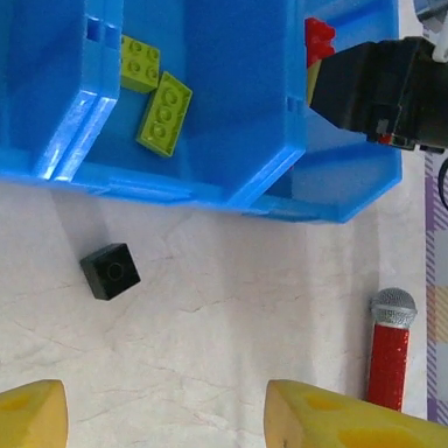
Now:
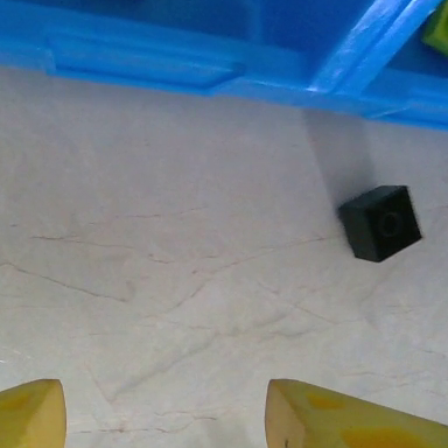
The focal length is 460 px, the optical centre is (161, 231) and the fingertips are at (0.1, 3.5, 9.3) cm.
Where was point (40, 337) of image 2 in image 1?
out of view
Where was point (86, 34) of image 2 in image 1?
out of view
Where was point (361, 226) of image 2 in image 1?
[93, 274]
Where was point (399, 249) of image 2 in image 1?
[123, 289]
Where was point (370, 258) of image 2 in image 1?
[102, 298]
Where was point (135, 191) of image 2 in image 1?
out of view
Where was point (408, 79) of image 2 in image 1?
[106, 170]
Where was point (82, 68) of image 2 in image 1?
out of view
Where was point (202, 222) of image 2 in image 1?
out of view
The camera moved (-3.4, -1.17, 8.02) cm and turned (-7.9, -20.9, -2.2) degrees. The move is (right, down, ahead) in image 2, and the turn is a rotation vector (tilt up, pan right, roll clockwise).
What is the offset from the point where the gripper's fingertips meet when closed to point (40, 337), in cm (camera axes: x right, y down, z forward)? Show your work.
In image 1: out of view, so can't triangulate
Depth by eye ~ 21.7 cm
Right of the camera = (x - centre x) * depth / focal length = (40 - 161) * 21.7 / 460 = -5.7 cm
Down from the camera = (y - centre y) * depth / focal length = (337 - 231) * 21.7 / 460 = 5.0 cm
From the fingertips = (right, down, depth) - fingertips = (-5.7, 5.0, 21.7) - (0.1, 3.5, 9.3) = (-5.8, 1.5, 12.4) cm
Between the fingers? no
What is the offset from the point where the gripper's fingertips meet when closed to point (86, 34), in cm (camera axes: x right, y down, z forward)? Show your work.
In image 1: out of view, so can't triangulate
Depth by eye ~ 15.8 cm
Right of the camera = (x - centre x) * depth / focal length = (86 - 161) * 15.8 / 460 = -2.6 cm
Down from the camera = (y - centre y) * depth / focal length = (34 - 231) * 15.8 / 460 = -6.8 cm
From the fingertips = (right, down, depth) - fingertips = (-2.6, -6.8, 15.8) - (0.1, 3.5, 9.3) = (-2.7, -10.3, 6.5) cm
Between the fingers? no
